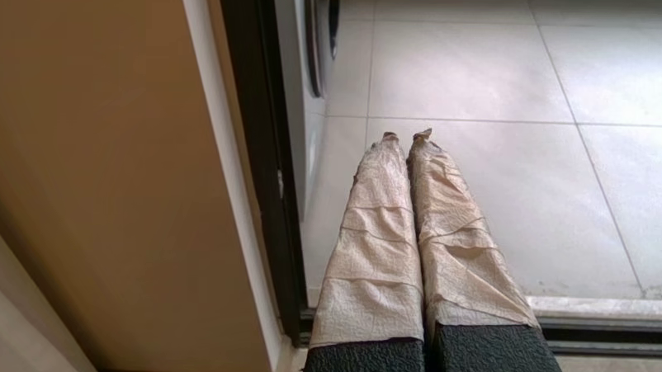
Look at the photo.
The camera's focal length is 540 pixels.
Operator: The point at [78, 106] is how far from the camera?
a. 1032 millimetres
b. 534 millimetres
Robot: b. 534 millimetres
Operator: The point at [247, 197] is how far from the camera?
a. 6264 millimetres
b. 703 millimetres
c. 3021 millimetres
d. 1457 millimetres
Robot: b. 703 millimetres
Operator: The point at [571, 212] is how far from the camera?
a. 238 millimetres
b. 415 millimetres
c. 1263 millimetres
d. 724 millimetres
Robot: c. 1263 millimetres
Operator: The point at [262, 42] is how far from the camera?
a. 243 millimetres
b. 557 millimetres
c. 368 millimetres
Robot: b. 557 millimetres
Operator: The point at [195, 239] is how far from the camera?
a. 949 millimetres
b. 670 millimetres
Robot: b. 670 millimetres
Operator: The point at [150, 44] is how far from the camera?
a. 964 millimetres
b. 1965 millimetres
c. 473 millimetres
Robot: c. 473 millimetres
